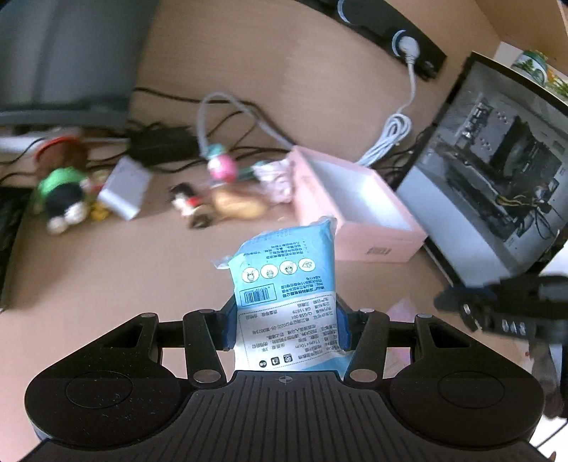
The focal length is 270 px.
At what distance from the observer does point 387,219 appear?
47.6cm

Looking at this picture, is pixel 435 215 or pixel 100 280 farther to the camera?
pixel 435 215

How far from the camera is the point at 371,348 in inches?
2.89

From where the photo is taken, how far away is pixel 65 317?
0.524ft

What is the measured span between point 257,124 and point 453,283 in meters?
0.445

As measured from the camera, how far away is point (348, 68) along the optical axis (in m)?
0.401

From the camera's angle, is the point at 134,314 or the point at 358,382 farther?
the point at 134,314

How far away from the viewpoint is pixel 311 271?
0.427ft

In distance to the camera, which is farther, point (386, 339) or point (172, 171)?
point (172, 171)

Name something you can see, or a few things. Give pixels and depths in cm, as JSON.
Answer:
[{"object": "blue wipes packet", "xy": [284, 281], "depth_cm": 12.6}, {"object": "pink box", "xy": [376, 245], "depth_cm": 36.5}]

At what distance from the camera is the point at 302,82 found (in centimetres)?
40.5

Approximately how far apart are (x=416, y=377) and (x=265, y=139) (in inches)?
18.39

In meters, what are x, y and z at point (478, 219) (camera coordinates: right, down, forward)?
(0.366, -0.032, 0.407)

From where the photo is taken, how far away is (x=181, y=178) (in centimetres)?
35.4

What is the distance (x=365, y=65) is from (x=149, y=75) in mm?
373

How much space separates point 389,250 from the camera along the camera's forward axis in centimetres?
38.4

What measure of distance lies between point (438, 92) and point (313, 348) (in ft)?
2.059

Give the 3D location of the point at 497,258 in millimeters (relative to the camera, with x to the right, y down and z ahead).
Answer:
(354, 36, 337)
